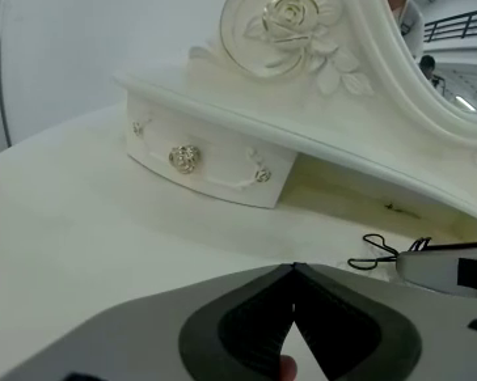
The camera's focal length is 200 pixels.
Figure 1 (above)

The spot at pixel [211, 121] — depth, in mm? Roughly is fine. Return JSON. {"answer_mm": 138}
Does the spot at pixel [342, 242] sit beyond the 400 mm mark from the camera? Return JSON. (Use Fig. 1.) {"answer": false}
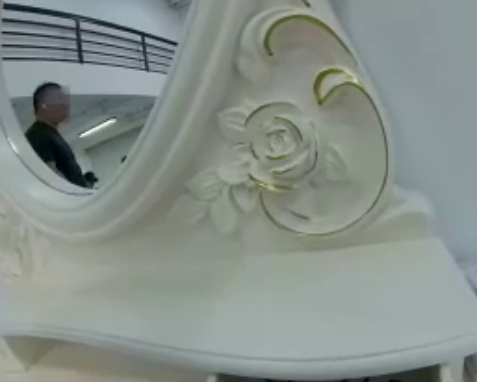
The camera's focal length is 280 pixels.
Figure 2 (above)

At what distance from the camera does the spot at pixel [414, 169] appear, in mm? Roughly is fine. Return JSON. {"answer_mm": 210}
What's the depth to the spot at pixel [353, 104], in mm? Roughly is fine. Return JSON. {"answer_mm": 200}
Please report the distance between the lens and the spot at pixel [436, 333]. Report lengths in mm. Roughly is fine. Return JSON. {"answer_mm": 102}
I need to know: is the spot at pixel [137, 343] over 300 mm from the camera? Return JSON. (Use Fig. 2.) {"answer": false}
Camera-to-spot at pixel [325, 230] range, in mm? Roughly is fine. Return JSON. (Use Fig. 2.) {"answer_mm": 231}
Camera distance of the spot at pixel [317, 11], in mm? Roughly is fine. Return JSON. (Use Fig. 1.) {"answer_mm": 159}
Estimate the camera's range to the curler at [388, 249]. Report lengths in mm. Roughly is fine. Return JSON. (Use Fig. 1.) {"answer_mm": 178}
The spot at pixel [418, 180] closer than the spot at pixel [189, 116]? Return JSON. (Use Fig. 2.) {"answer": true}
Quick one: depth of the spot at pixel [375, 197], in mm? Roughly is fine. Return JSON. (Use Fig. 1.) {"answer_mm": 262}
